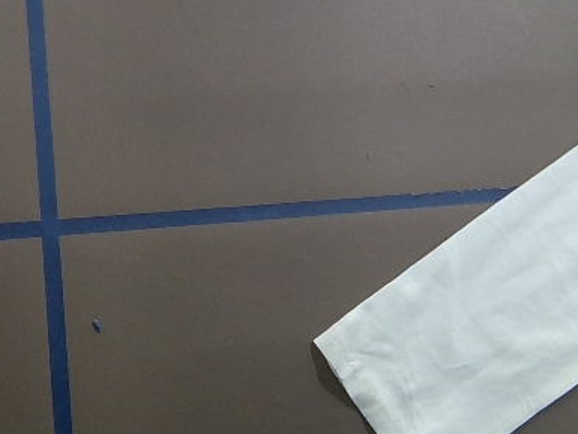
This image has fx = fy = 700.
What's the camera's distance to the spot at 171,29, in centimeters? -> 45.7 cm.
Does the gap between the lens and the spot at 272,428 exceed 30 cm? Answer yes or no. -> Yes.
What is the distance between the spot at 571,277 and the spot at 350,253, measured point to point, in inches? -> Approximately 6.1 in.
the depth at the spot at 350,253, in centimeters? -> Around 44.8 cm.
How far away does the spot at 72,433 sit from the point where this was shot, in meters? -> The camera is 0.389 m from the spot at 72,433.
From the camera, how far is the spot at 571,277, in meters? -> 0.475 m, roughly.
